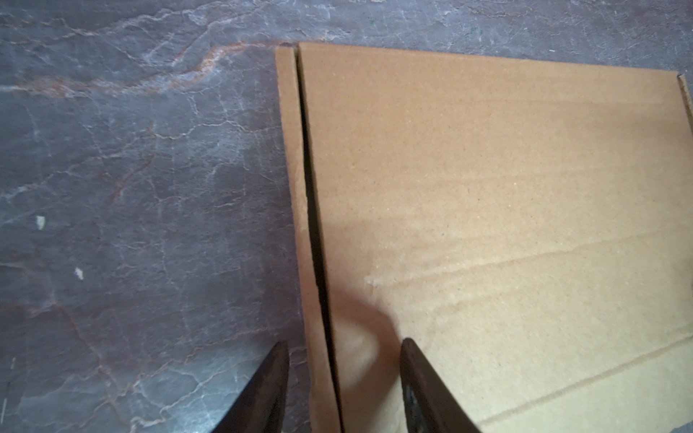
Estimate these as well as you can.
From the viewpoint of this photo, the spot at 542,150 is 130 mm away.
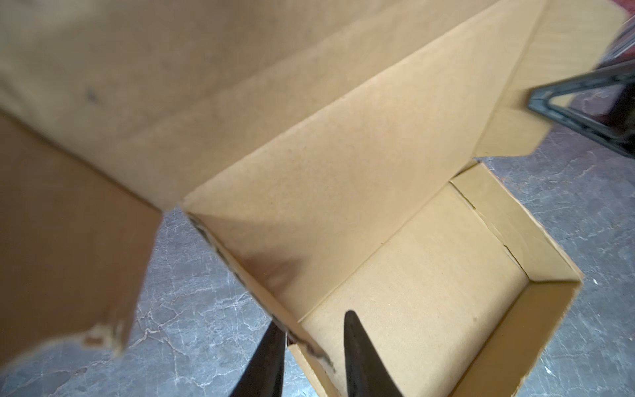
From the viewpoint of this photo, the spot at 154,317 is 234 mm away.
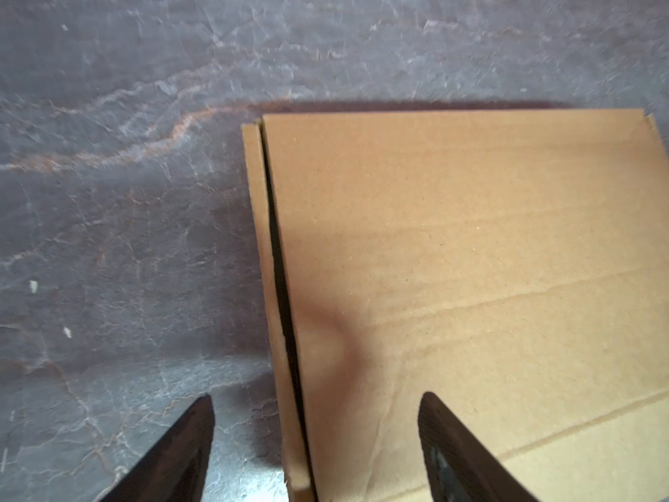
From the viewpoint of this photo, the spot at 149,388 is 147 mm away.
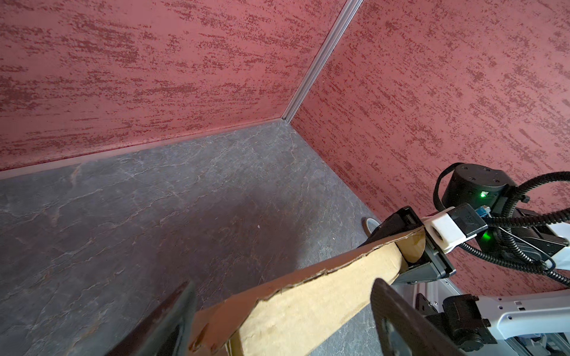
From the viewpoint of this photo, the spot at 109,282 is 286 mm away.
